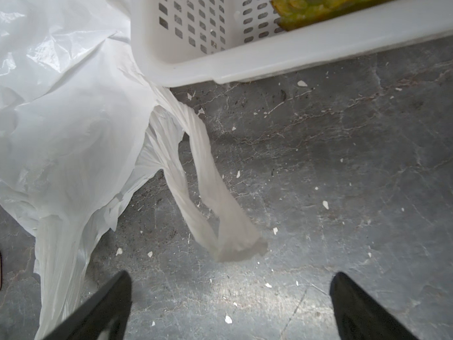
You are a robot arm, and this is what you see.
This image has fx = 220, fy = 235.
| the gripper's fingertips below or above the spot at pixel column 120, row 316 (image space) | Above. |
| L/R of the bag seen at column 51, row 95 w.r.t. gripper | Left. |
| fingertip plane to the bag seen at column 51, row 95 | 23.3 centimetres. |
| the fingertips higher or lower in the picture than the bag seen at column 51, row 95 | Lower. |
